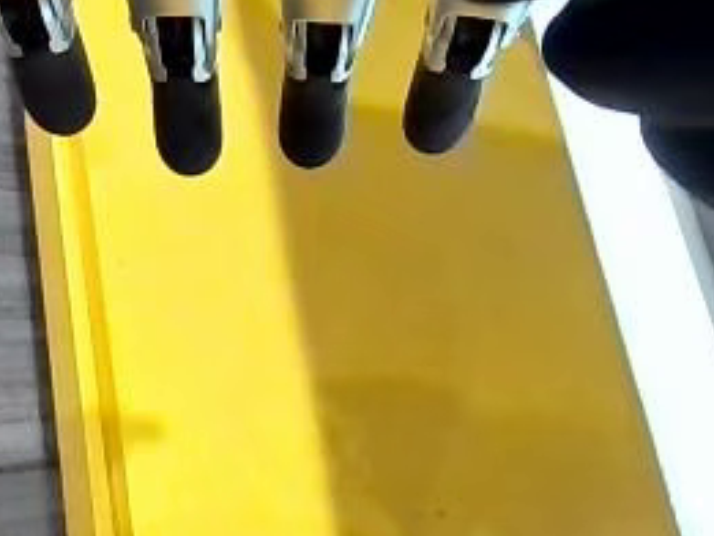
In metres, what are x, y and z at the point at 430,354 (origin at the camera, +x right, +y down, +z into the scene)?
(0.046, 0.055, 0.525)

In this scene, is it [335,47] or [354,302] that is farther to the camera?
[354,302]

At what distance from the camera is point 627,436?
1.974 feet

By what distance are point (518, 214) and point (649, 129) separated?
53.4cm

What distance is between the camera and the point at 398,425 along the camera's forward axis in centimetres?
49.5

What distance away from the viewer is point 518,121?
65.2 centimetres

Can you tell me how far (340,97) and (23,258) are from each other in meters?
0.502

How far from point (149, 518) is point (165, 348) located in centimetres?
8.7

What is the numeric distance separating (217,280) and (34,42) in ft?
1.101

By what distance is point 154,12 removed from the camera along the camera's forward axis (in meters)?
0.148

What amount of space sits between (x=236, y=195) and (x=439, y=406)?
18.0cm

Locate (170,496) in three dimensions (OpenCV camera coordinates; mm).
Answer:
(-94, 115, 417)

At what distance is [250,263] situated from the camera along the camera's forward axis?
1.587 feet

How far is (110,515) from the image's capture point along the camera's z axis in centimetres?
39.8

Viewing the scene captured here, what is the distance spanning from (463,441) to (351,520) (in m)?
0.095

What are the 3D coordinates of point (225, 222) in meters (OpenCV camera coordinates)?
(-0.078, -0.026, 0.485)

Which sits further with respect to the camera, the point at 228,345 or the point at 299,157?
the point at 228,345

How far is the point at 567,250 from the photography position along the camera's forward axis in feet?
2.082

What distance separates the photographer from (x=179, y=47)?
0.156 m

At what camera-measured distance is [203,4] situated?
149 mm
